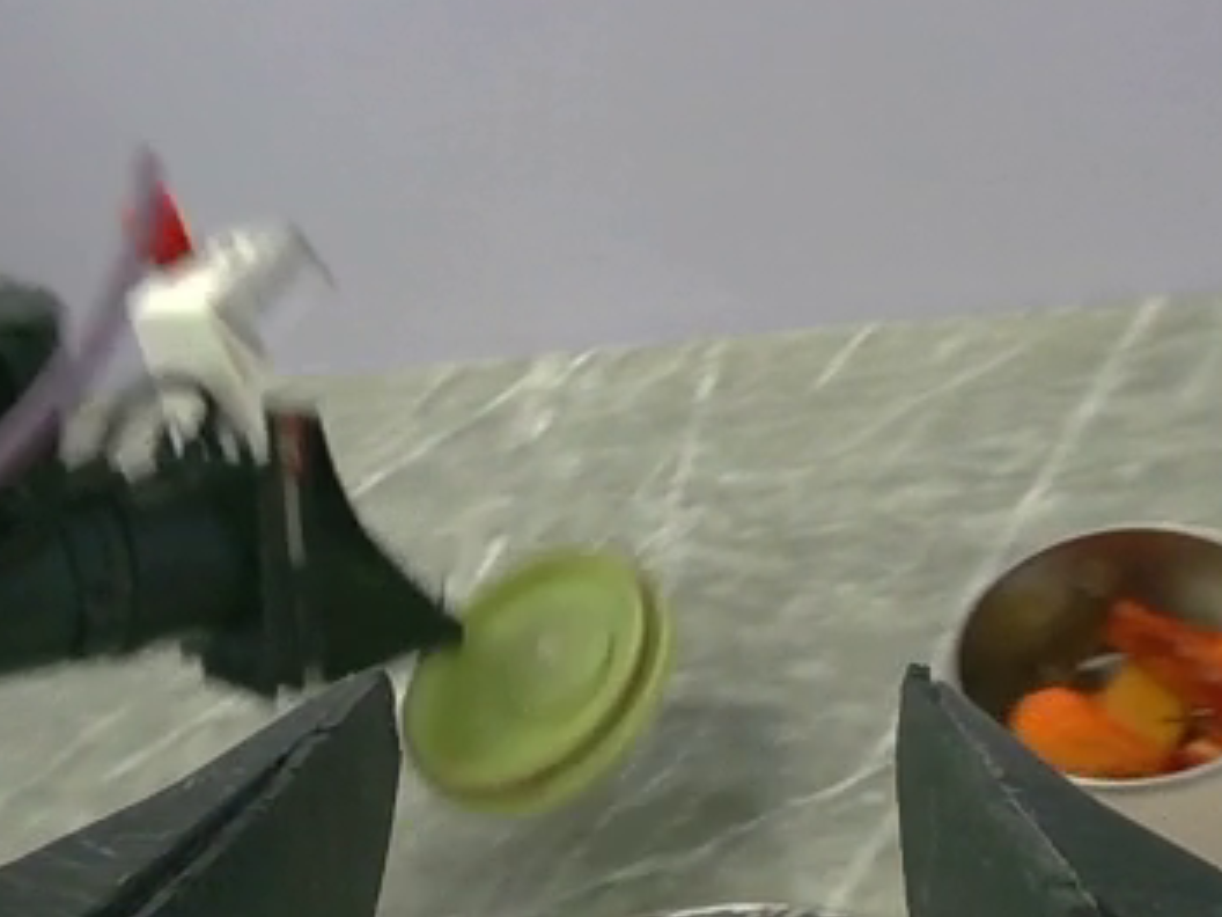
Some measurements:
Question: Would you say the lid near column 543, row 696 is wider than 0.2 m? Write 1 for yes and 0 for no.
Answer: 0

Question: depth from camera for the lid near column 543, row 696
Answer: 497 mm, roughly.

